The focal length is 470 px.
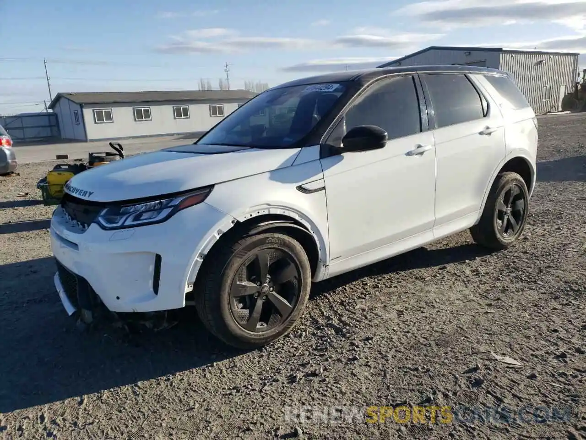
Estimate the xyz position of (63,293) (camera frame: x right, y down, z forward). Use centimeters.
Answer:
(-168, 54, 345)

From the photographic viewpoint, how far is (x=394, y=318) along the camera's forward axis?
3.62 metres

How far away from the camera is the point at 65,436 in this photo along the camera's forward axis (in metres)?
2.50

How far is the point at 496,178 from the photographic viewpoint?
188 inches

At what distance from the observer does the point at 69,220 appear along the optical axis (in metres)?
3.39

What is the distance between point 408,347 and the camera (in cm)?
320

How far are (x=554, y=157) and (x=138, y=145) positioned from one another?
889 inches

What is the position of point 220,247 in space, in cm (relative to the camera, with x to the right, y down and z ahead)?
(-46, 18, 300)

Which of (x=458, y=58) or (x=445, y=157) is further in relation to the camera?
(x=458, y=58)

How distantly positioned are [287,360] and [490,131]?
3043 mm

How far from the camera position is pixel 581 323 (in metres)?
3.39

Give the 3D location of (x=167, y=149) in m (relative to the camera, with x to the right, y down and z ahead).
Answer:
(-1.12, -0.63, 4.20)

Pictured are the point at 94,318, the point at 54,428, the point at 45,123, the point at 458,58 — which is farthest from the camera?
the point at 45,123

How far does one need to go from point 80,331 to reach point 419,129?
3157 millimetres

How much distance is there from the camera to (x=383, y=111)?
3.91 metres

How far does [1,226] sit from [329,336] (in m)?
6.04

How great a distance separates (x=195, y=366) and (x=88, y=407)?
67 centimetres

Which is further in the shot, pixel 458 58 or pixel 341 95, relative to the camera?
pixel 458 58

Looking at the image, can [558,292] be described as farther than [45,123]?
No

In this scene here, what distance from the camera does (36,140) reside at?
4262 centimetres

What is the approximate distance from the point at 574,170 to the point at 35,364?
10.1 m

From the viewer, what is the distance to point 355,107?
3727mm

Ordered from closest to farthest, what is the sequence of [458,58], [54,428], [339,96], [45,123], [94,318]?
[54,428] → [94,318] → [339,96] → [458,58] → [45,123]
